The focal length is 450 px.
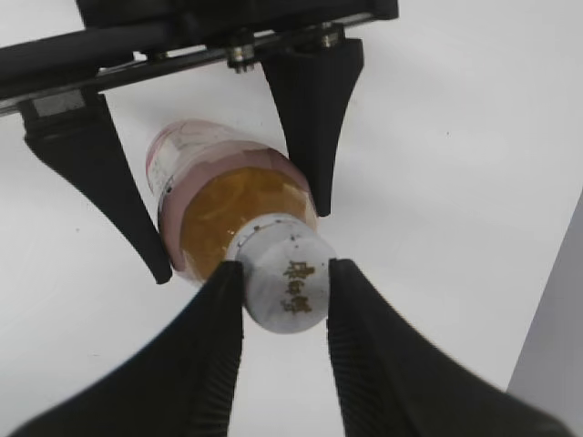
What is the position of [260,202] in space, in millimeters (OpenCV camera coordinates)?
(-12, 0, 155)

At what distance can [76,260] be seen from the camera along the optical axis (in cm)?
31.3

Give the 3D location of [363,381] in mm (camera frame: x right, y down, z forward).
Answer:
(12, 32, 80)

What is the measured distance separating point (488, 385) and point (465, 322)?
0.411 meters

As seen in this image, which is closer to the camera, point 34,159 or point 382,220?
point 34,159

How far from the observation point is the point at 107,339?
0.331 m

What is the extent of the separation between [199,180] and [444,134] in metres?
0.287

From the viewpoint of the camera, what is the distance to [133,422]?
0.189ft

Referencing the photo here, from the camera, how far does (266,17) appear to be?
5.19 inches

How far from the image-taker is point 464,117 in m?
0.393

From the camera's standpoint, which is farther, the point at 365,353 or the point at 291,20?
the point at 291,20

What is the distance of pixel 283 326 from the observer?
0.398ft

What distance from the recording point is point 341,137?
0.360 meters

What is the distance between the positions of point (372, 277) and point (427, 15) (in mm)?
223

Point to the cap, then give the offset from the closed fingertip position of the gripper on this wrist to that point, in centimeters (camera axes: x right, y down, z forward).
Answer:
(286,280), offset (-0.1, -0.4, -0.1)

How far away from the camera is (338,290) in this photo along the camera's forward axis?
103 millimetres

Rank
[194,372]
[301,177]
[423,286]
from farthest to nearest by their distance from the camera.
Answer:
[423,286], [301,177], [194,372]

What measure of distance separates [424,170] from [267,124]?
0.482 feet
